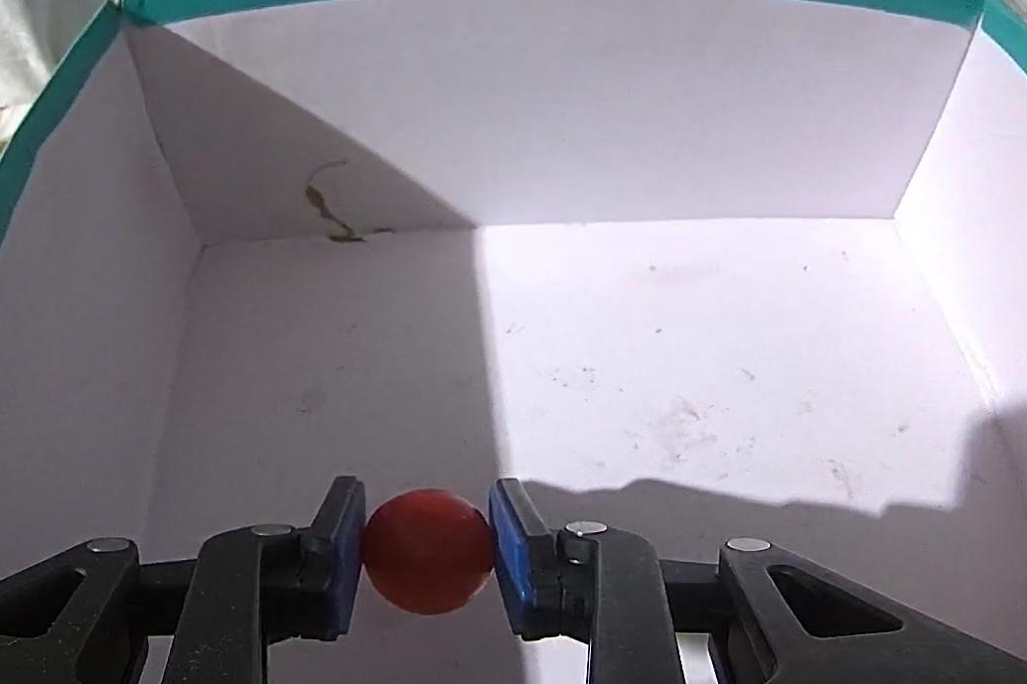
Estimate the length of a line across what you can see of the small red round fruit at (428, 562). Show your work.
Physical span ≈ 2.4 cm
Edge pixels: (428, 488), (428, 615)
Apparent span = 615 − 488 = 127 px
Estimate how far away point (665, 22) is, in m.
0.201
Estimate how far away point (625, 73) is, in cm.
21.6
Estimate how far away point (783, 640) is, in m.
0.069
